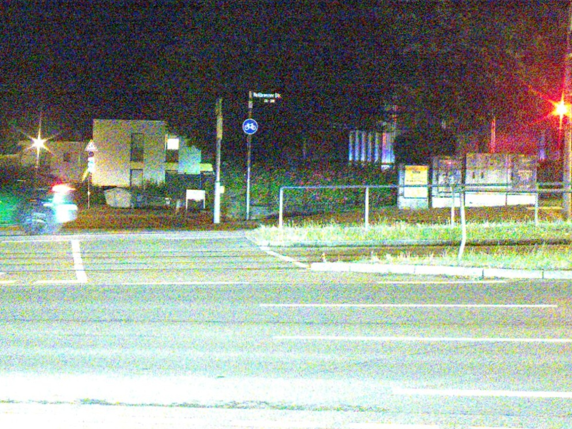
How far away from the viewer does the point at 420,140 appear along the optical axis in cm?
6212

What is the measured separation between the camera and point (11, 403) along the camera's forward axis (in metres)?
12.6

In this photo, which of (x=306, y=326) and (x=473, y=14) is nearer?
(x=306, y=326)

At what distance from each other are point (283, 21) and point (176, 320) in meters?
39.5

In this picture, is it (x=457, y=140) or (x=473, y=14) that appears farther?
(x=457, y=140)

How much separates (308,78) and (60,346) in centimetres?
4219

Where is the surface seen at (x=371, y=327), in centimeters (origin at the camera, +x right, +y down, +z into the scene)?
(78, 103, 1828)

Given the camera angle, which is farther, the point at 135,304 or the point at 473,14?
the point at 473,14

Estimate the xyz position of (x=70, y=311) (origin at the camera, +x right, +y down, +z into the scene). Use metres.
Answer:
(-2.16, 0.96, 19.78)

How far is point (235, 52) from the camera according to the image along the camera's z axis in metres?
59.0

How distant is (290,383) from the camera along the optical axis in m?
14.0

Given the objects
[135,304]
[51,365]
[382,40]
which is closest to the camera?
[51,365]

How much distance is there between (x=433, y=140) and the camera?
202 feet

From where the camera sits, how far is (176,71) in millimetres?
75875

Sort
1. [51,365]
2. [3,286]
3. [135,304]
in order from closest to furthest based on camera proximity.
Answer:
[51,365] < [135,304] < [3,286]

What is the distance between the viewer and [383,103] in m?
59.1

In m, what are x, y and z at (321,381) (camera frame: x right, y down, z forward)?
(0.25, 1.19, 14.29)

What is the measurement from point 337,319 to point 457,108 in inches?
1303

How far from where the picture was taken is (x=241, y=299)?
69.4 feet

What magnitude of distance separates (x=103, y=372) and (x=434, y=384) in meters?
2.43

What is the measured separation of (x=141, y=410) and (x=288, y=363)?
2928 mm

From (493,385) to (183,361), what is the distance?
2.56 metres

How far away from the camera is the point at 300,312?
1961 centimetres
